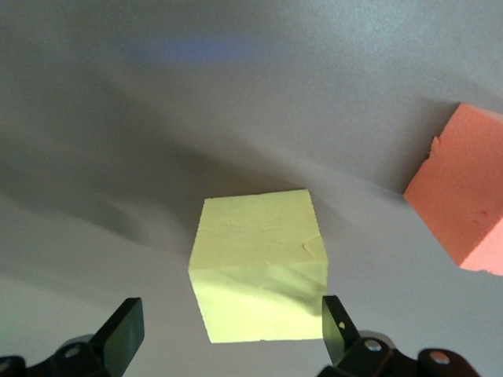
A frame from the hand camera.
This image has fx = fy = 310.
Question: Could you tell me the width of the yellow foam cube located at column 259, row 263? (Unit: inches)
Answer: About 2.4 in.

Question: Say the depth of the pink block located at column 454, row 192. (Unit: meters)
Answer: About 0.135 m.

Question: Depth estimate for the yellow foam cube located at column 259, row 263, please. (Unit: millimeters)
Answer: About 132 mm.

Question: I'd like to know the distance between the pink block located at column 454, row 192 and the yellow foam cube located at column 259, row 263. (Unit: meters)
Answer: About 0.093 m.

